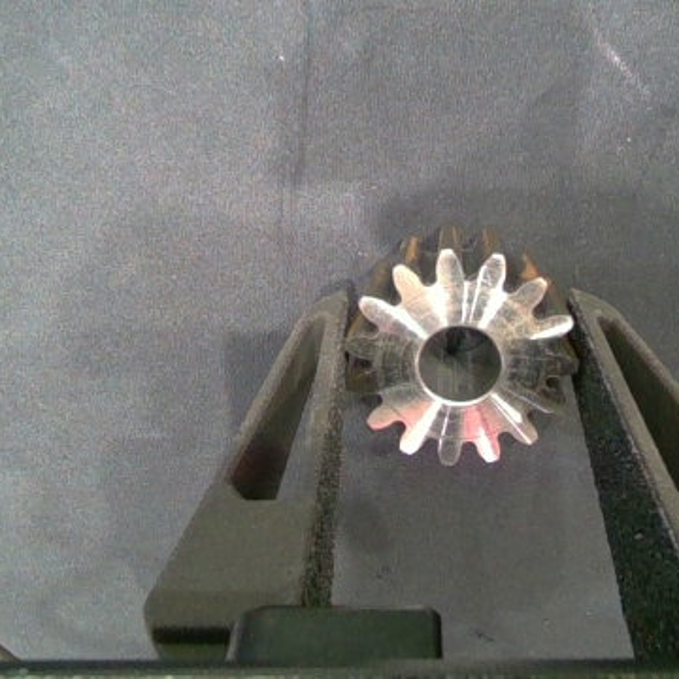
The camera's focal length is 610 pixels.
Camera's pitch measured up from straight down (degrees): 24
